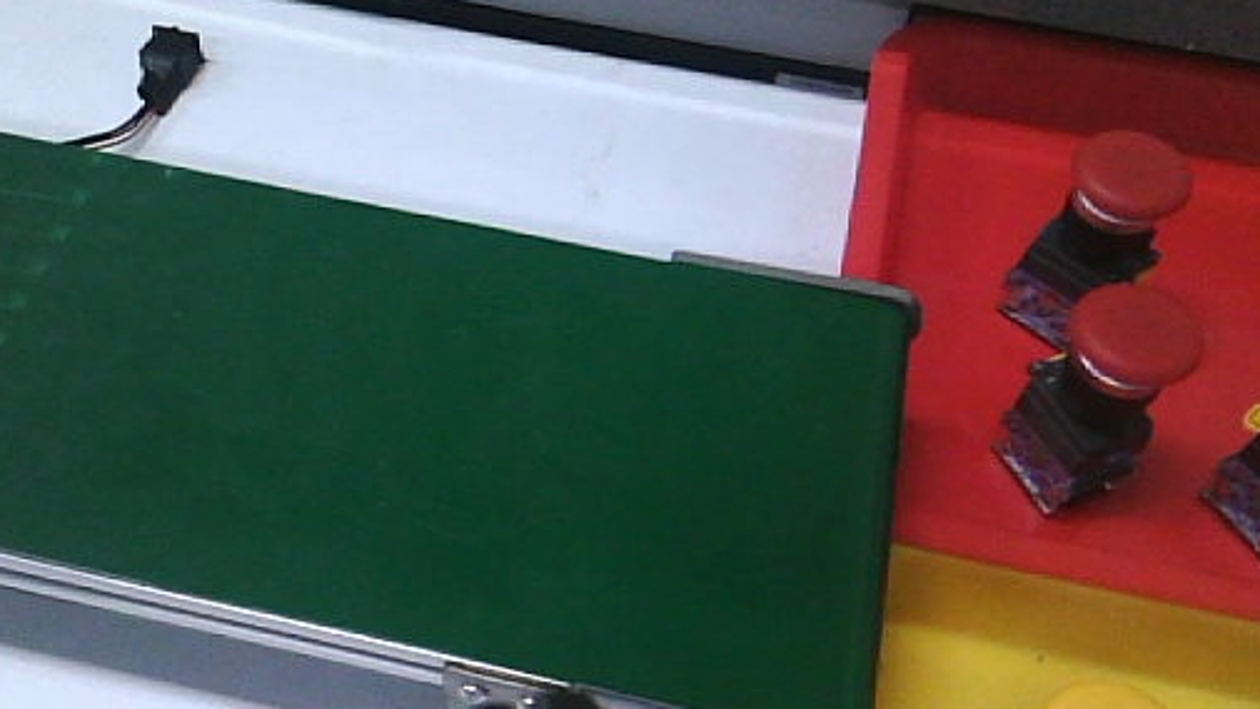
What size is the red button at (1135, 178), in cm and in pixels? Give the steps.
Physical span ≈ 3.6 cm
Endpoints: (1074, 178), (1191, 178)
Apparent span = 1191 − 1074 = 117 px
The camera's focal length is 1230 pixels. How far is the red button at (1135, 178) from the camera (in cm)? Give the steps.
Depth = focal length × physical span / apparent span = 1230 × 3.6 / 117 = 37.8 cm
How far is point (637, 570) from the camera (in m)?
0.332
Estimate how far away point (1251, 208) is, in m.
0.495
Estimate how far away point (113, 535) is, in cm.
33.6
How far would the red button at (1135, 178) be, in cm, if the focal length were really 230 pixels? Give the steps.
Depth = focal length × physical span / apparent span = 230 × 3.6 / 117 = 7.1 cm
